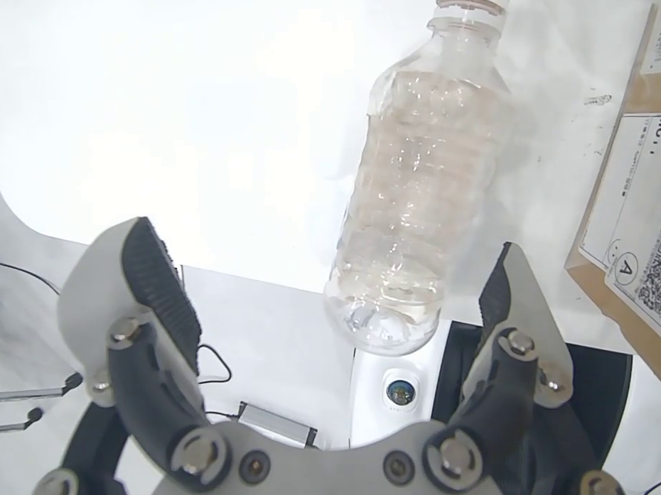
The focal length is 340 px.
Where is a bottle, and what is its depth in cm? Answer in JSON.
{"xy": [436, 109], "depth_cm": 13.9}
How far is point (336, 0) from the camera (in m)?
0.180
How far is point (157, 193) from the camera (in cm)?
24.8
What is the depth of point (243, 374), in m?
1.147
